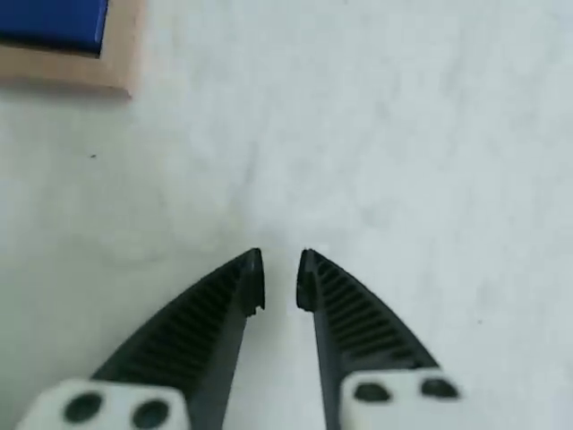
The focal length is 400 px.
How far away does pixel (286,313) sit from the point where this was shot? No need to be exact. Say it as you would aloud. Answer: one hundred thirty-six millimetres
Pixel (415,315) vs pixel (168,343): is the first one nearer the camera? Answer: no
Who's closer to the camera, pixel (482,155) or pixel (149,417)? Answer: pixel (149,417)
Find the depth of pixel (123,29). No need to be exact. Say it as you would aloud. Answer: one hundred thirty-six millimetres
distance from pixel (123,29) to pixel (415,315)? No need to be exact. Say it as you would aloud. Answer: one hundred thirty-eight millimetres
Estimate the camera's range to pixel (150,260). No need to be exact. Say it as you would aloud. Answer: one hundred thirty-seven millimetres
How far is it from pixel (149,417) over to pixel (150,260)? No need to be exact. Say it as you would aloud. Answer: seventy-one millimetres
